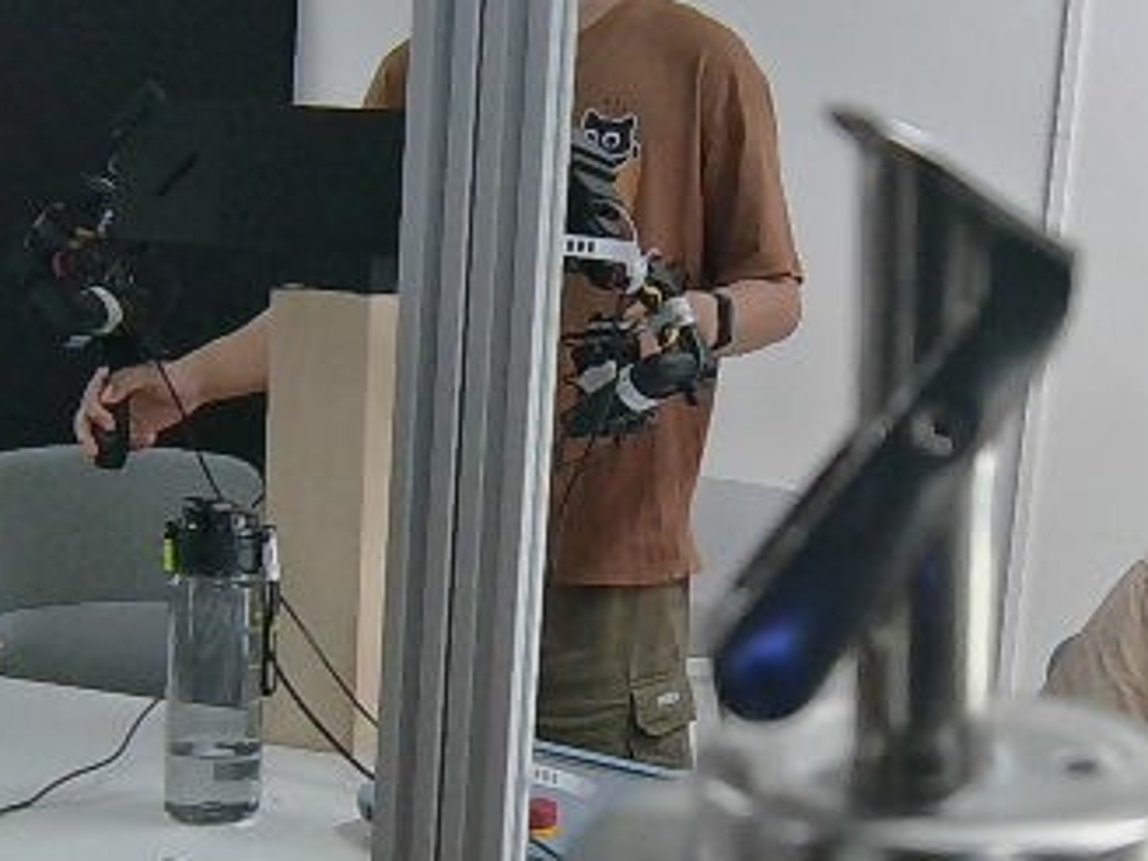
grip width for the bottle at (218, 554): 67mm
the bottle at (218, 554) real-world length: 237mm
